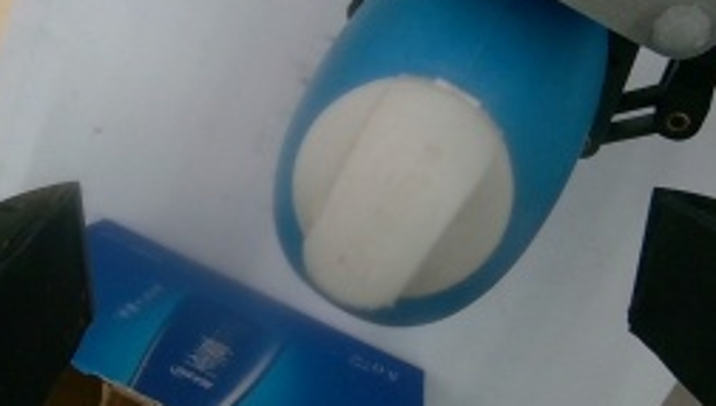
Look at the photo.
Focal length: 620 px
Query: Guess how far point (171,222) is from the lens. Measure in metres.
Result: about 0.422 metres
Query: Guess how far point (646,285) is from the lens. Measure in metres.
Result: about 0.101 metres
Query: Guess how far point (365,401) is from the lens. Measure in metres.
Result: about 0.351 metres
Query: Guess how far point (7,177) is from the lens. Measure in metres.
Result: about 0.427 metres
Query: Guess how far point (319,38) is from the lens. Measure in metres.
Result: about 0.388 metres
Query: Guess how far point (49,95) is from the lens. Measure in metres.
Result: about 0.411 metres
